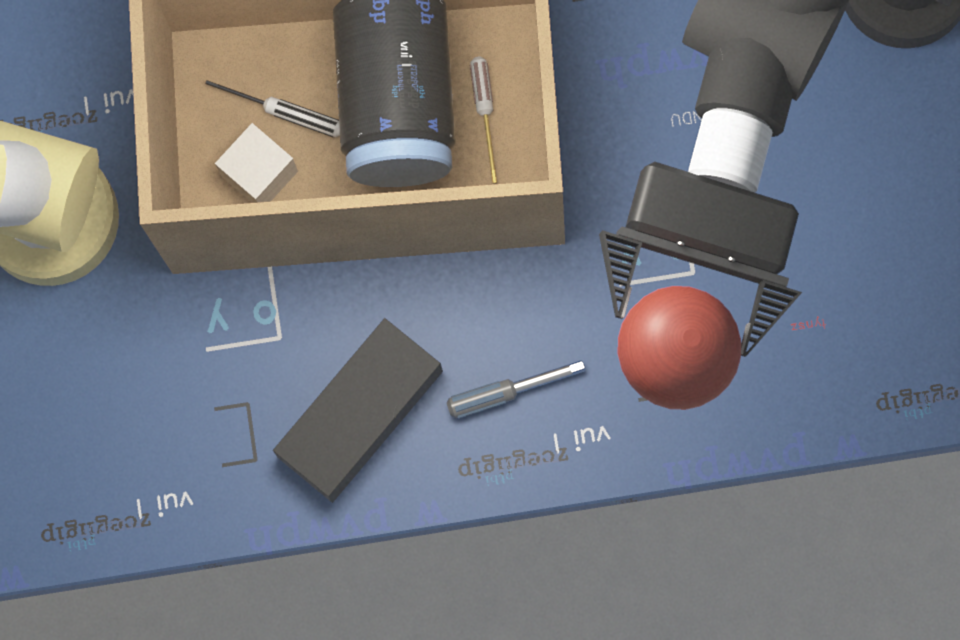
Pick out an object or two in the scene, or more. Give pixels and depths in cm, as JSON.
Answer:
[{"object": "block", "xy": [358, 410], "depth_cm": 225.8}]

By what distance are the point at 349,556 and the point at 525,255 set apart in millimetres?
914

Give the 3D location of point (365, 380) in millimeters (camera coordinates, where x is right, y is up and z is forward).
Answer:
(-85, -45, 2263)

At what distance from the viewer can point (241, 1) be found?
90.24 inches

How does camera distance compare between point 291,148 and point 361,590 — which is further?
point 361,590

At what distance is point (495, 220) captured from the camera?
2.220 m

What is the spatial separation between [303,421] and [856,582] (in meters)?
1.038

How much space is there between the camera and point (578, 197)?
7.614 feet

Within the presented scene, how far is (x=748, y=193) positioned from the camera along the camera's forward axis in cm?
193.0

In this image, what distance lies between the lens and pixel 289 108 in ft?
7.631

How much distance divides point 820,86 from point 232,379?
50.2 centimetres

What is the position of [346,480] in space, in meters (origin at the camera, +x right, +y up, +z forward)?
(-0.099, -0.120, 2.265)

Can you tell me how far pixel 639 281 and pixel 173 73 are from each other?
1.292 ft

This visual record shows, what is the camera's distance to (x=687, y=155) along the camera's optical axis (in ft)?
7.624

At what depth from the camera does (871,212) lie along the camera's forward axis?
231.0 cm

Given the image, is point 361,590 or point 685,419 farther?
point 361,590

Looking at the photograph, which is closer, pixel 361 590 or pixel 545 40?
pixel 545 40

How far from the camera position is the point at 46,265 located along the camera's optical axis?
2.290 m
